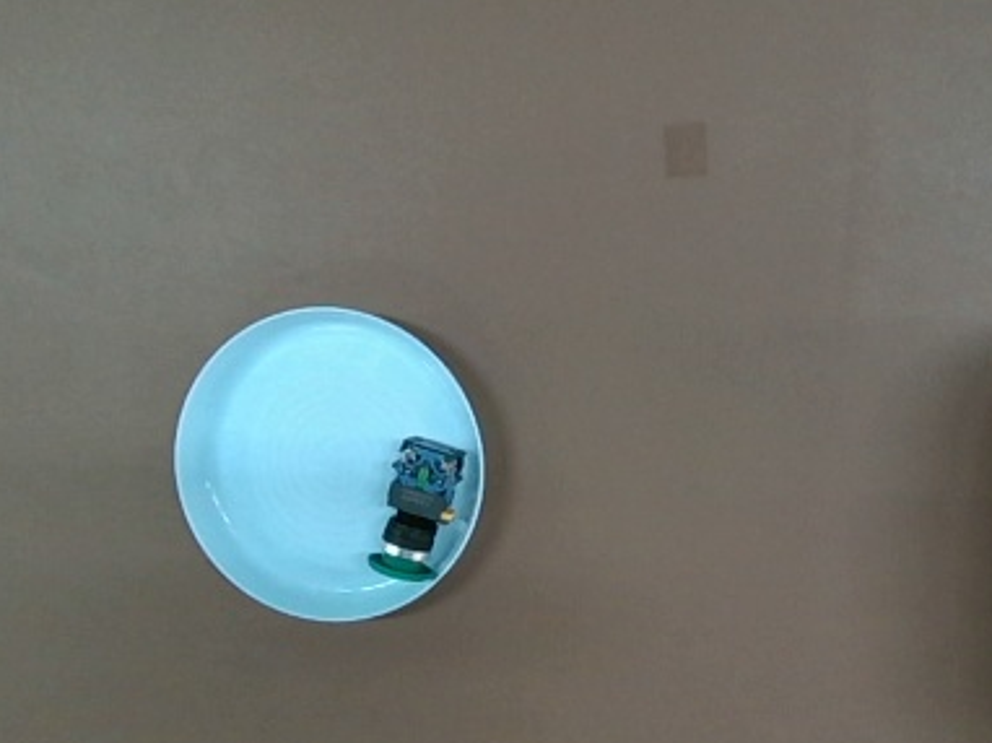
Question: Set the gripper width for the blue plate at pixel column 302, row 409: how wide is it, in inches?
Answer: 7.2 inches

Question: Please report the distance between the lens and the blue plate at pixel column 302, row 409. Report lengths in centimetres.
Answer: 60.1 centimetres

